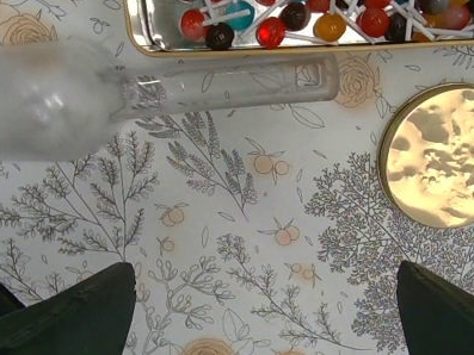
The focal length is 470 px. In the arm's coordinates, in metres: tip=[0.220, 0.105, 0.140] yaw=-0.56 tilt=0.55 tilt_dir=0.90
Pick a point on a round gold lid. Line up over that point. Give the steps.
Round gold lid: pixel (451, 154)
Going straight down, the gripper lands at: (254, 174)
Offset right in the picture ≈ 0.111 m
Offset up in the picture ≈ 0.013 m
Picture right, in the arm's axes = (cos(yaw), sin(yaw)) = (cos(-0.56), sin(-0.56)) = (0.847, -0.531)
Picture up, in the arm's axes = (-sin(yaw), cos(yaw)) = (0.531, 0.847)
Move = offset right × picture right + offset up × picture up = 0.111 × (0.847, -0.531) + 0.013 × (0.531, 0.847) = (0.101, -0.048) m
Goal = tip + move = (0.220, 0.105) + (0.101, -0.048) = (0.321, 0.057) m
Length of the move = √(0.101² + (-0.048)²) = 0.112 m
Lined up before the move (within 0.02 m)? 0.112 ≥ 0.02, so no
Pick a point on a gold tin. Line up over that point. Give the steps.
Gold tin: pixel (154, 11)
Going straight down, the gripper lands at: (254, 174)
Offset right in the picture ≈ -0.050 m
Offset up in the picture ≈ 0.088 m
Picture right, in the arm's axes = (cos(yaw), sin(yaw)) = (cos(-0.56), sin(-0.56)) = (0.847, -0.531)
Picture up, in the arm's axes = (-sin(yaw), cos(yaw)) = (0.531, 0.847)
Move = offset right × picture right + offset up × picture up = -0.050 × (0.847, -0.531) + 0.088 × (0.531, 0.847) = (0.004, 0.101) m
Goal = tip + move = (0.220, 0.105) + (0.004, 0.101) = (0.224, 0.206) m
Length of the move = √(0.004² + 0.101²) = 0.101 m
Lined up before the move (within 0.02 m)? 0.101 ≥ 0.02, so no
